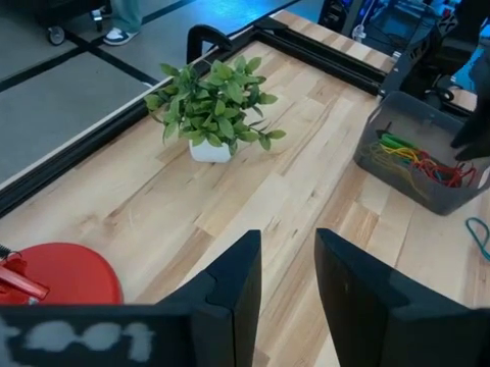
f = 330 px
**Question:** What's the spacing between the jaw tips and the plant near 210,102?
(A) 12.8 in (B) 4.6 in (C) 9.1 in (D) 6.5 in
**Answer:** (A)

